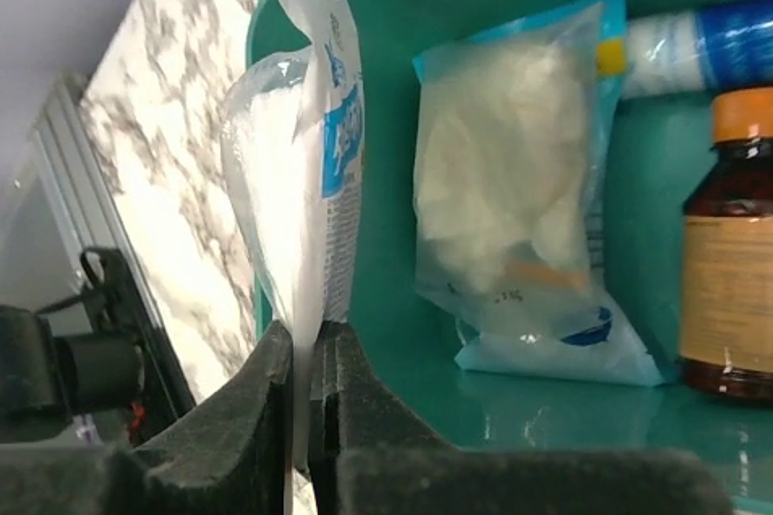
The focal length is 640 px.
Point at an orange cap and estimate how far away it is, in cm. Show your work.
Location: (760, 112)
Endpoints: (762, 88), (765, 137)
Size in pixels = sqrt((765 - 762)^2 + (137 - 88)^2) = 49 px
Physical size: about 1.5 cm
Distance from the camera = focal length * physical size / size in pixels = 640 * 1.5 / 49 = 19.6 cm
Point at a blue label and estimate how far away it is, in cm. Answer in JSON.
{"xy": [755, 39], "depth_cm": 20.3}
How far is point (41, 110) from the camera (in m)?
0.625
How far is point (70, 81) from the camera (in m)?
0.599
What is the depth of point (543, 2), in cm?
23.8
